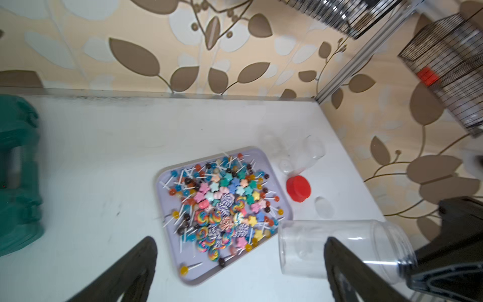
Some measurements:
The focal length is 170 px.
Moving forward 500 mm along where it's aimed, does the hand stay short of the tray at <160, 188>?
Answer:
no
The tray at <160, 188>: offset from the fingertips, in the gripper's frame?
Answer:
Move the gripper 176 mm left, 147 mm down and 233 mm forward.
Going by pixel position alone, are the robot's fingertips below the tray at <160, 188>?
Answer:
Yes.
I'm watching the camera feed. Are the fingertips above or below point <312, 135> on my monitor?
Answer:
The fingertips appear below point <312, 135> in the 2D image.
